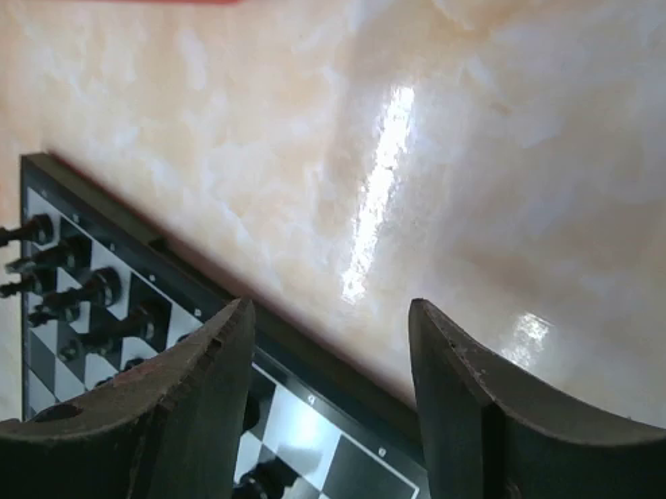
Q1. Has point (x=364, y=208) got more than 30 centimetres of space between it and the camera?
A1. Nope

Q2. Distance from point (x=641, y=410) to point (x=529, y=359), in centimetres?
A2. 3.2 centimetres

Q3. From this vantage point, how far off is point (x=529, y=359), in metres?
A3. 0.159 metres

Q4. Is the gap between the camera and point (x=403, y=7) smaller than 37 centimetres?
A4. Yep

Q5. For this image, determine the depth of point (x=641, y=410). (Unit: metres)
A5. 0.143 metres

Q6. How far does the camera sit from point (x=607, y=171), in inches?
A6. 5.3 inches

